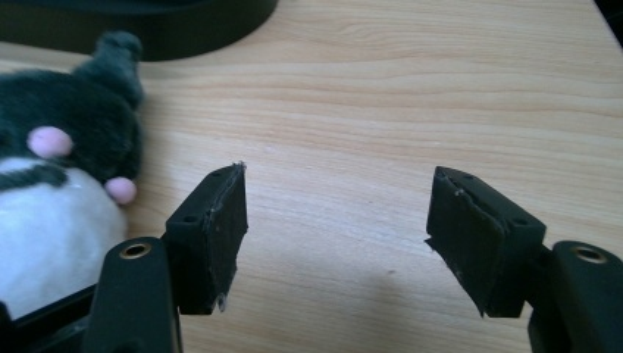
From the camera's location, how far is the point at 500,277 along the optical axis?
6.9 cm

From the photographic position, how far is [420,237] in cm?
13.2

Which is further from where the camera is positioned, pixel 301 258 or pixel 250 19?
pixel 250 19

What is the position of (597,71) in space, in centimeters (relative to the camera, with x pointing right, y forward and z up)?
(17.3, 19.2, 6.3)

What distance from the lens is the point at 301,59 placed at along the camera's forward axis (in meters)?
0.19

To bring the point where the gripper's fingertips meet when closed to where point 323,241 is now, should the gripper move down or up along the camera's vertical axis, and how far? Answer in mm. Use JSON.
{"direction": "down", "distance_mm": 20}

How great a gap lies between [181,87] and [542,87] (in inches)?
8.12

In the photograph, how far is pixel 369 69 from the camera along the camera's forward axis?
0.618 feet

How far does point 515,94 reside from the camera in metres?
0.18

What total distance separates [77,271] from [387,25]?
0.21 metres

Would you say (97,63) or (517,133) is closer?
(97,63)

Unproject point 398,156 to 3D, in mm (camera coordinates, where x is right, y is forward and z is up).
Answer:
(42, 154, 9)

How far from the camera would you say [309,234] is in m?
0.13

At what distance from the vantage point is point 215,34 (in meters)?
0.19

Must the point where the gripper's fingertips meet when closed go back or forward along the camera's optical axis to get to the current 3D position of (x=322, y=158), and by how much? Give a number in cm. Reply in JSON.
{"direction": "forward", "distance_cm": 4.0}

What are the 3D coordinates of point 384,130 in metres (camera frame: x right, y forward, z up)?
(0.037, 0.163, 0.023)

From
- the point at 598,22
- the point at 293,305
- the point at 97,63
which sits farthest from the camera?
the point at 598,22

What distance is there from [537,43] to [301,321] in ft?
0.73

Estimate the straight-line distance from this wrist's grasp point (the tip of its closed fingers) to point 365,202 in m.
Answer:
0.03

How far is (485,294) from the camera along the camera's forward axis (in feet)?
0.24

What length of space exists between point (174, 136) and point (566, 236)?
0.18m

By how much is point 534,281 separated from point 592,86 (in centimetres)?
18.2

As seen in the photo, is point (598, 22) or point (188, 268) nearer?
point (188, 268)

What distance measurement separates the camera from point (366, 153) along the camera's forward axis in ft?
0.51

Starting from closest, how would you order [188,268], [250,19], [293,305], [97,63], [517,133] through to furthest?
[188,268] → [293,305] → [97,63] → [517,133] → [250,19]

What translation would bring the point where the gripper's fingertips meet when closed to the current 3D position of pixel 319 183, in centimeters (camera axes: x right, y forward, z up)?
(-0.5, 3.2, 0.3)

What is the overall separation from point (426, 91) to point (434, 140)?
3.5 centimetres
